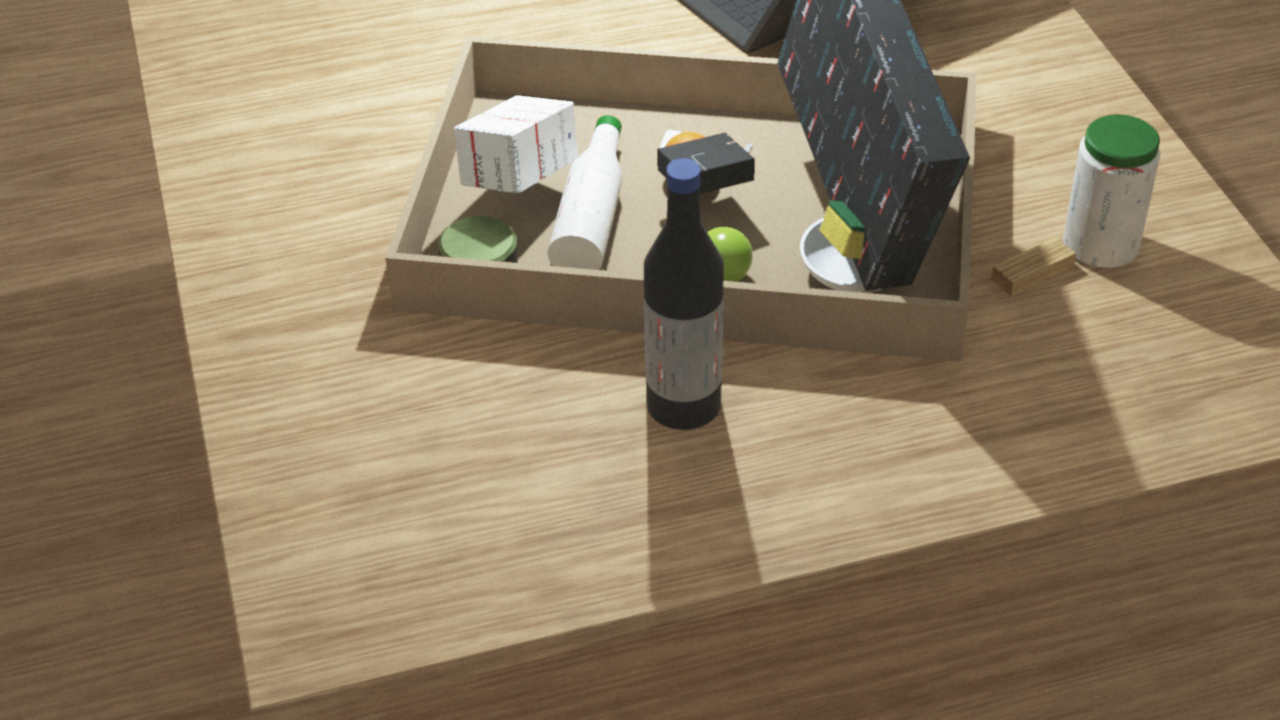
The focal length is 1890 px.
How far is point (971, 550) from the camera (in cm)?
179.7
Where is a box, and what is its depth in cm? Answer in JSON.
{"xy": [516, 144], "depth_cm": 201.3}
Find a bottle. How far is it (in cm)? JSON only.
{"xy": [589, 202], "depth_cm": 204.0}
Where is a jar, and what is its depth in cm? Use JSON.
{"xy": [1112, 190], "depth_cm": 196.3}
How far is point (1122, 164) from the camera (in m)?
1.942
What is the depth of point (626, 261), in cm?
206.0
